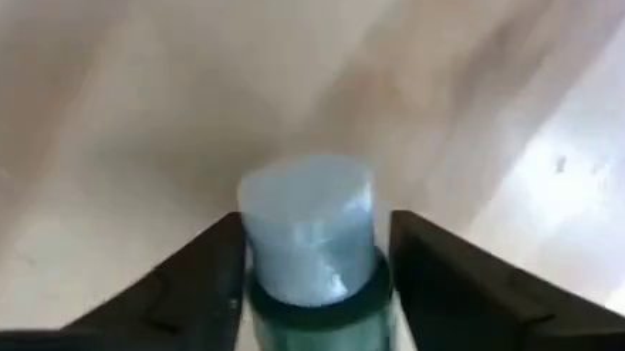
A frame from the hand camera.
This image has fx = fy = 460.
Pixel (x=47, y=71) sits 3.5 inches from the camera.
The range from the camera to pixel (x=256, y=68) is 4.0 inches.
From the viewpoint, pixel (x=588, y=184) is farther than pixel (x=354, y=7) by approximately 1.8 inches.
